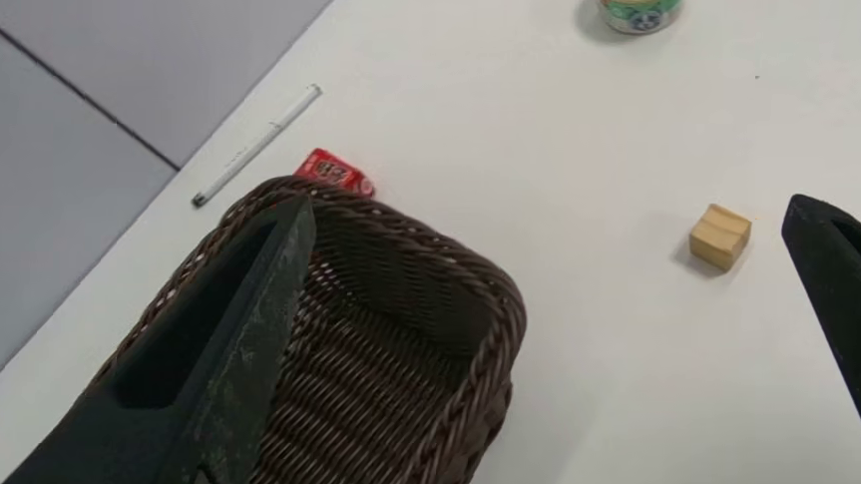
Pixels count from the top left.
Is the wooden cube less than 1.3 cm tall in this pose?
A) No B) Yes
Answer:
A) No
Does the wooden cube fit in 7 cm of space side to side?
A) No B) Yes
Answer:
B) Yes
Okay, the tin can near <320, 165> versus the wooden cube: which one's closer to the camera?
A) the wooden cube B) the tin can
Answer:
A) the wooden cube
